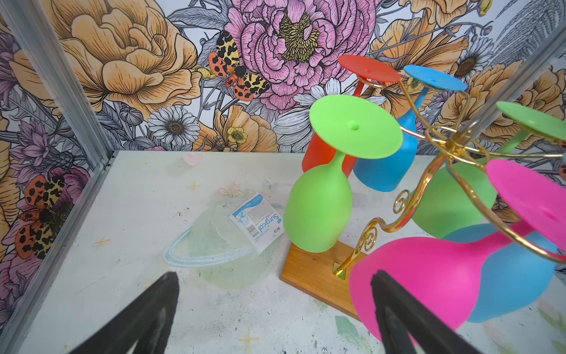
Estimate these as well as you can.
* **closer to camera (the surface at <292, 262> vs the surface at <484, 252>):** The surface at <484, 252>.
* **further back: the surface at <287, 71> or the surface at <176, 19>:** The surface at <287, 71>.
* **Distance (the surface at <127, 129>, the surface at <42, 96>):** 15.9cm.
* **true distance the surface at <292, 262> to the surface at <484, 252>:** 30.2cm.
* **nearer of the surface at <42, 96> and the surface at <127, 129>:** The surface at <42, 96>.
